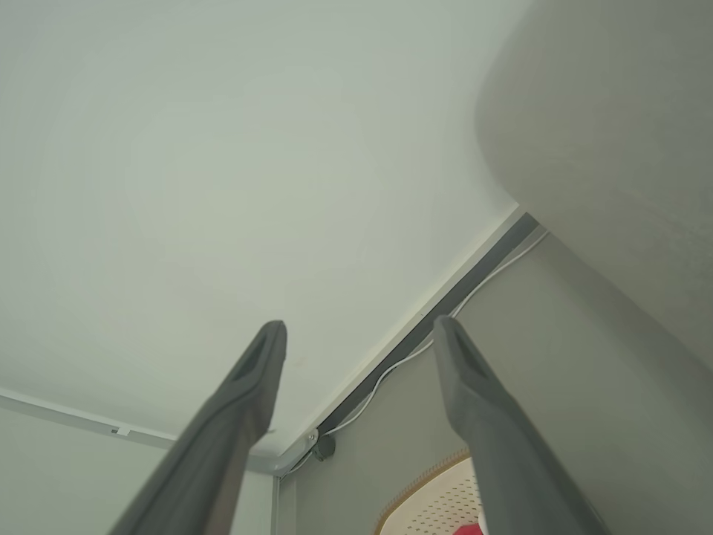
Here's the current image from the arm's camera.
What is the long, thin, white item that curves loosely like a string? A white cable
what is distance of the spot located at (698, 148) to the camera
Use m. 0.186 m.
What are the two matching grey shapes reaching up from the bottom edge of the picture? They are the two fingers of the gripper.
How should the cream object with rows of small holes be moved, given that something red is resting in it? Keep it level and move slowly
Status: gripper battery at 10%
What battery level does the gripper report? The gripper battery is at 10%.
